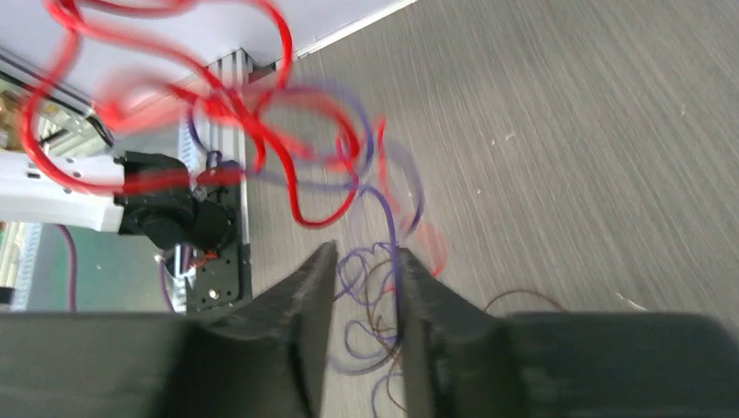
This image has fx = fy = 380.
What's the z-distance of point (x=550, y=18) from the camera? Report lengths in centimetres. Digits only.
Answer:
41.3
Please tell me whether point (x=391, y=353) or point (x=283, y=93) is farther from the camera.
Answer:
point (x=283, y=93)
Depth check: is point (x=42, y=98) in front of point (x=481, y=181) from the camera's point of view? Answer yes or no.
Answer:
no
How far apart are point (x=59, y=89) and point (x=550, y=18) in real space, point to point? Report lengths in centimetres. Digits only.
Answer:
74.0
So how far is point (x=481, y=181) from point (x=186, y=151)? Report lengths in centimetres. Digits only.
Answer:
45.5
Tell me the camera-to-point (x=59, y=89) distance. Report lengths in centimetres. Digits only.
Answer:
61.4
